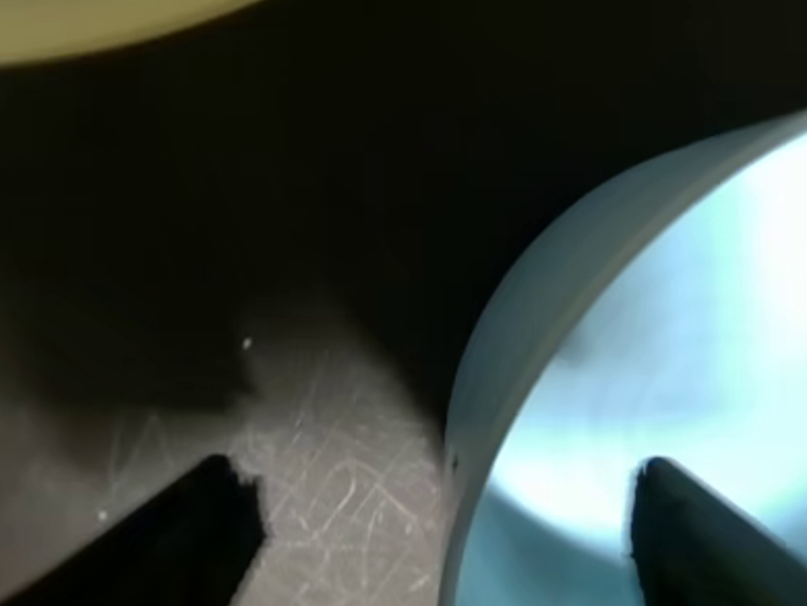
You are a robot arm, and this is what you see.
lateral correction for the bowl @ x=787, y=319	right
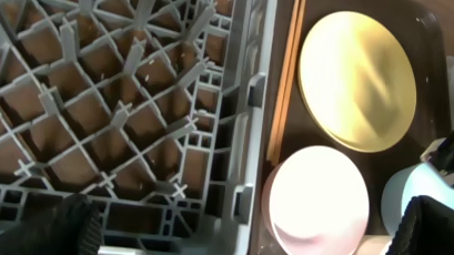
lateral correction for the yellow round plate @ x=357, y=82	right
